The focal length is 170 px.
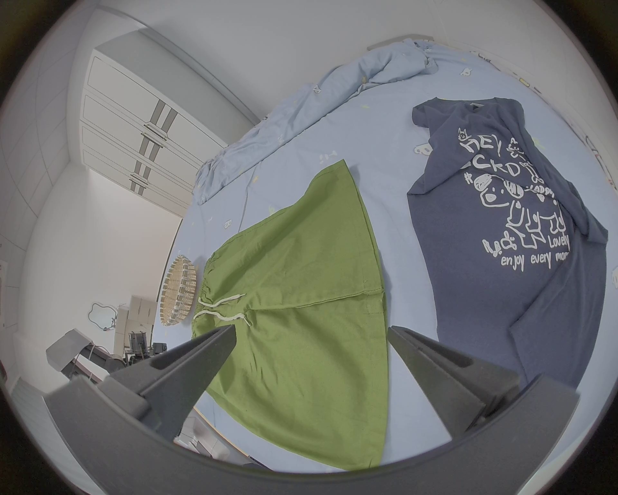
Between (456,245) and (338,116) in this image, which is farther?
(338,116)

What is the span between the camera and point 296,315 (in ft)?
0.842

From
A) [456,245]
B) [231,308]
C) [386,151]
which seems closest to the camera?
[456,245]

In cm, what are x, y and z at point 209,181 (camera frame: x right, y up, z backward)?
(-58.8, 39.1, -85.7)

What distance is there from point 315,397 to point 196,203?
1.293 metres

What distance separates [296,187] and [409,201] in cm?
26.4

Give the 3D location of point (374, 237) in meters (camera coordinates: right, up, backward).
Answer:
(0.098, 0.014, -0.241)

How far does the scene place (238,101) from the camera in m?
1.142

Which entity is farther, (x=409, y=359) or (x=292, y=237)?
(x=292, y=237)

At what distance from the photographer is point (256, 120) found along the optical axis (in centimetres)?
134.1

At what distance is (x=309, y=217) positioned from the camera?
328 mm

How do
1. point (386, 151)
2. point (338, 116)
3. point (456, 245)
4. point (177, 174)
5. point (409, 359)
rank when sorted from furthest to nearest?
1. point (177, 174)
2. point (338, 116)
3. point (386, 151)
4. point (456, 245)
5. point (409, 359)

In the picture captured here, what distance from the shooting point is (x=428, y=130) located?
0.247 metres

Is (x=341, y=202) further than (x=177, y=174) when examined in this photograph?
No

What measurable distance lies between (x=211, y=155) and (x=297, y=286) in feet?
4.805

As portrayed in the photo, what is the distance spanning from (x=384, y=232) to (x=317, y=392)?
0.833ft

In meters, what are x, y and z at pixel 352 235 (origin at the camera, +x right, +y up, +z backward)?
(0.070, 0.020, -0.261)

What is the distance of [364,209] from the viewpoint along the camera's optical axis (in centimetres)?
26.9

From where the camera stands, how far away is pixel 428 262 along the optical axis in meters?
0.185

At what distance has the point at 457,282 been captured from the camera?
154 mm

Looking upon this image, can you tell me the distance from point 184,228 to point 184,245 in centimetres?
24.7

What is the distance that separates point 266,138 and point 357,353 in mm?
738

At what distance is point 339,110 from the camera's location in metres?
0.454
